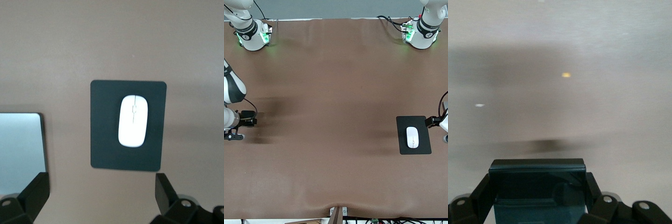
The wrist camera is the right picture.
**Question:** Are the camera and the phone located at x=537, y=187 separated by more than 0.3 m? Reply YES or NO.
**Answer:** NO

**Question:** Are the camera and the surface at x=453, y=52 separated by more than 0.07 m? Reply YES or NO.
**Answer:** YES

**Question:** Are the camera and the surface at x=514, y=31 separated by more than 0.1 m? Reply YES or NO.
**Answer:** YES

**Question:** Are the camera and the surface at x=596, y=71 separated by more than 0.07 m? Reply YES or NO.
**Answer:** YES

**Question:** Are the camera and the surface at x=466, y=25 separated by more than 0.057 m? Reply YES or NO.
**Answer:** YES

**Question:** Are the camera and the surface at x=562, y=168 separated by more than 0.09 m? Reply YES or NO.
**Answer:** YES

